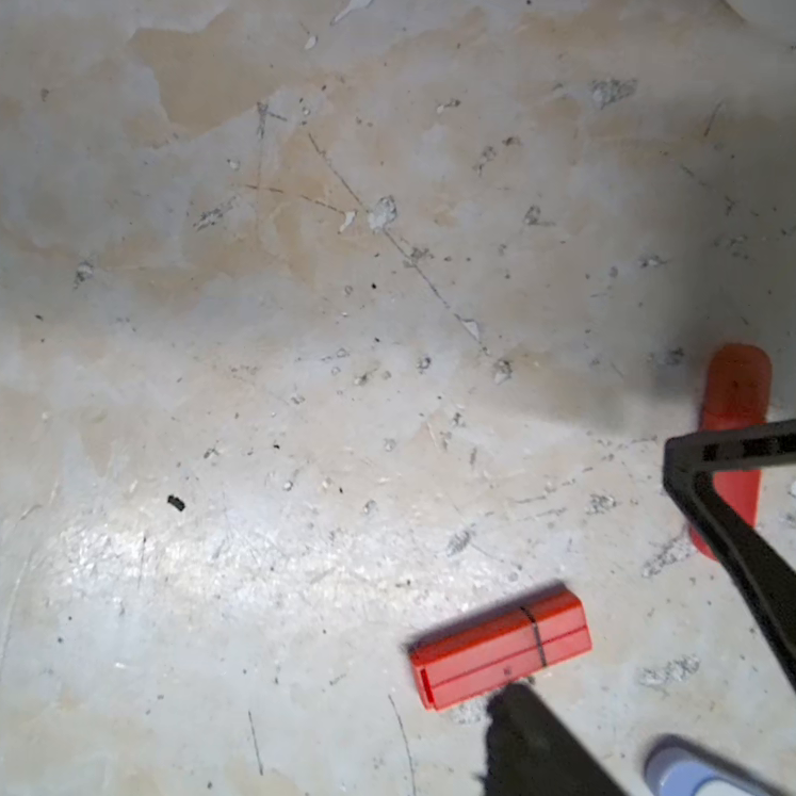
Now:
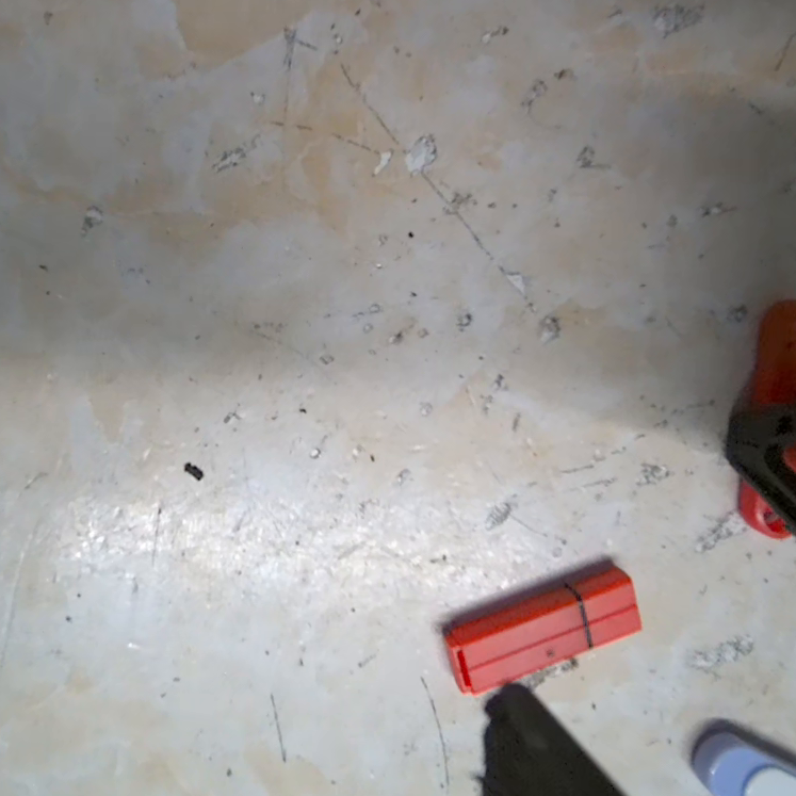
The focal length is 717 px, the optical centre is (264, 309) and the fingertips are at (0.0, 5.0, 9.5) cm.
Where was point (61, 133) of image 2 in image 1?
[56, 196]
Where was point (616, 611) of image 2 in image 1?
[568, 632]
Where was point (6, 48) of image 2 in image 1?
[7, 121]
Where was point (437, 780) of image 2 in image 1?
[405, 792]
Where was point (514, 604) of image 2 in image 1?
[473, 626]
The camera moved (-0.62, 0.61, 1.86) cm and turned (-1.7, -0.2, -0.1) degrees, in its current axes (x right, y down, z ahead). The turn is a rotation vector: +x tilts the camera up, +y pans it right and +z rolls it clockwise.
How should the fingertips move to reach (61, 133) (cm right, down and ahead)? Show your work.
Same point in image 1: (56, 196)
Lens distortion: small
With the camera's turn undone = (56, 196) rotated by (1.7, 0.2, 0.1) degrees = (58, 174)
Disparity in y = 174 - 133 = 41 px
Pixels from centre = 174 - 309 = -135 px
Depth = (focal length * move down - pixels from centre * move ahead) / disparity = (717 * 0.61 - (-135) * 1.86) / 41 = (437.37 - (-251.1)) / 41 = 688.47 / 41 = 16.8 cm
Right of the camera: about -4.8 cm
Down from the camera: about -3.9 cm
Offset = (right, down, depth) - fingertips = (-4.8, -3.9, 16.8) - (0.0, 5.0, 9.5) = (-4.8, -8.9, 7.3) cm
Is that point where the fingertips would close? no
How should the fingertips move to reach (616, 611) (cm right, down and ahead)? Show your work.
Same point in image 1: (568, 632)
Lens distortion: small
With the camera's turn undone = (568, 632) rotated by (1.7, 0.2, 0.1) degrees = (567, 608)
Disparity in x = 567 - 616 = -49 px
Pixels from centre = 567 - 264 = 303 px
Depth = (focal length * move right - pixels from centre * move ahead) / disparity = (717 * (-0.62) - 303 * 1.86) / (-49) = (-444.54 - 563.58) / (-49) = -1008.12 / (-49) = 20.6 cm
Right of the camera: about 10.2 cm
Down from the camera: about 8.1 cm
Offset = (right, down, depth) - fingertips = (10.2, 8.1, 20.6) - (0.0, 5.0, 9.5) = (10.2, 3.1, 11.1) cm
Is that point where the fingertips would close? no
